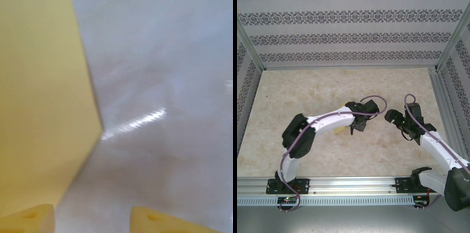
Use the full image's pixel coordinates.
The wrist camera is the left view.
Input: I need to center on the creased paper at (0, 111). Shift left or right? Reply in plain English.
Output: Relative to my fingers, the creased paper at (0, 111) is on my left.
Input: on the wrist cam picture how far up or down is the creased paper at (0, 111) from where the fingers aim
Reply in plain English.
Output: To line the gripper up with the creased paper at (0, 111) in its own frame, it must move 31mm up.
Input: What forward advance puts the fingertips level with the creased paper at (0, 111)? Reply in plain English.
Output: To be level with the creased paper at (0, 111), the gripper must still advance 43mm.
